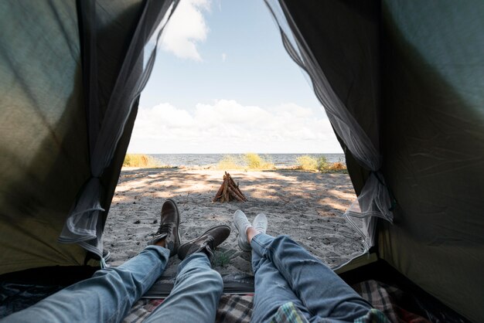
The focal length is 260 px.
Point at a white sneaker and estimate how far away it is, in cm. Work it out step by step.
Pixel: (242, 229)
Edges: (238, 209), (245, 250)
Apparent size = √((245 - 238)² + (250 - 209)²) = 42 px
Real size ≈ 22.0 cm
Distance from the camera = focal length × real size / apparent size = 260 × 22.0 / 42 = 136.2 cm
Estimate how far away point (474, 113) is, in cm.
78.8
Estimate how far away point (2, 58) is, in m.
0.844
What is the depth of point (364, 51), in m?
0.976
